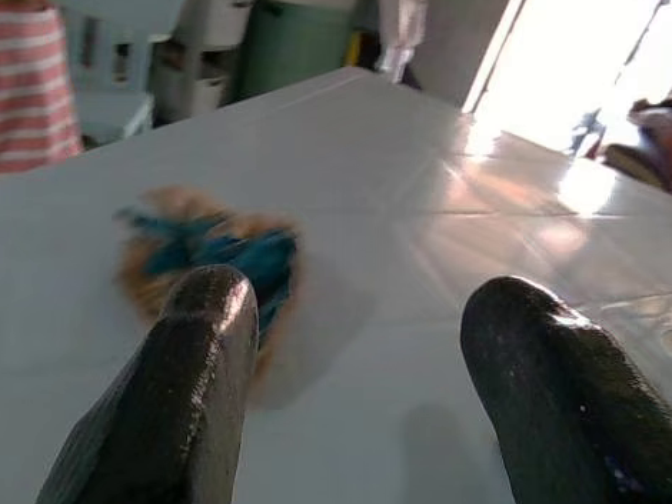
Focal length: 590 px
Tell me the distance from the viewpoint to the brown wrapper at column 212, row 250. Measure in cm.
22.2 centimetres.
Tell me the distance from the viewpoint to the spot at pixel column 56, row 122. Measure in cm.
96.2 centimetres.
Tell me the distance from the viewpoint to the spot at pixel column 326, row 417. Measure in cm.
22.6 centimetres.
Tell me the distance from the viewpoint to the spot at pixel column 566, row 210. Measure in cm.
53.5 centimetres.
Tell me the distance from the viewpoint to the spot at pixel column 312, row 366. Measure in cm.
24.7 centimetres.
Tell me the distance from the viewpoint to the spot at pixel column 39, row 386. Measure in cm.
19.8 centimetres.
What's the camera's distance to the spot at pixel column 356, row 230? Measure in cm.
36.7 centimetres or so.
